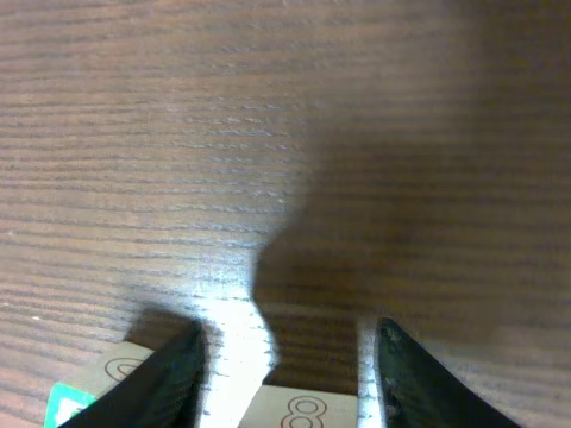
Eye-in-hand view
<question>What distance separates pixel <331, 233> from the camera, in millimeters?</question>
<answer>115 mm.</answer>
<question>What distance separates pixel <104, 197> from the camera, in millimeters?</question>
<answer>130 mm.</answer>
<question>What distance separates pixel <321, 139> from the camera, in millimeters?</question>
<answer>114 mm.</answer>
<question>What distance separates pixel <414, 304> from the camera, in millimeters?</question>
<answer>111 mm.</answer>
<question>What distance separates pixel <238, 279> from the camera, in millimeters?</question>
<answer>121 mm.</answer>
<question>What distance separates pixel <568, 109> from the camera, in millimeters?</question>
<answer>101 mm.</answer>
